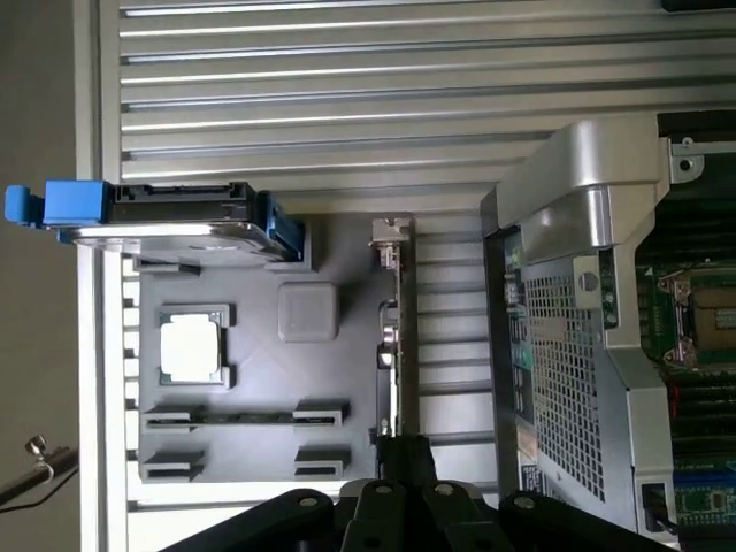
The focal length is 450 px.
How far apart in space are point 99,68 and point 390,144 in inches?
10.14

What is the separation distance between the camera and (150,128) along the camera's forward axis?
0.38 m

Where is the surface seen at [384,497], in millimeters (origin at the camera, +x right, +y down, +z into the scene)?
(4, 50, 103)

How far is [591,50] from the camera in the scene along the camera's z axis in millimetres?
377

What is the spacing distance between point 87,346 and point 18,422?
1.05 m

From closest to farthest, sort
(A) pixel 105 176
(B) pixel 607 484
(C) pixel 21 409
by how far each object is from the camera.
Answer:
(B) pixel 607 484 < (A) pixel 105 176 < (C) pixel 21 409

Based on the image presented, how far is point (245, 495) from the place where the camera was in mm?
355

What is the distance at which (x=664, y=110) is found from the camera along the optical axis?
0.37m

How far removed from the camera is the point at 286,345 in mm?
355

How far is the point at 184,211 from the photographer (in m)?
0.21

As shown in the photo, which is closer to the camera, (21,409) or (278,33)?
(278,33)

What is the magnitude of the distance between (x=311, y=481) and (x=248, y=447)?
55mm

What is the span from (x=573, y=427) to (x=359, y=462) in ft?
0.56

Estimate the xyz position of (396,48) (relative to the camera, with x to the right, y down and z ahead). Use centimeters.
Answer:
(2.4, -19.5, 37.7)

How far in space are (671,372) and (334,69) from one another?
0.36 meters

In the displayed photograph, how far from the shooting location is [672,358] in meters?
0.34

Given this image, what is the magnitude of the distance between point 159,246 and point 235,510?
228 mm

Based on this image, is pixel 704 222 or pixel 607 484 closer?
pixel 607 484

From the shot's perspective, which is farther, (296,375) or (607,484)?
(296,375)

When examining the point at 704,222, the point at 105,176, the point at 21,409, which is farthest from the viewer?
the point at 21,409

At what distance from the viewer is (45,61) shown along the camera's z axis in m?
1.16

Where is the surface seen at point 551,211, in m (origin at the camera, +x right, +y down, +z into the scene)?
(0.101, -0.039, 0.248)

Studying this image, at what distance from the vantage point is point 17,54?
116.4 centimetres
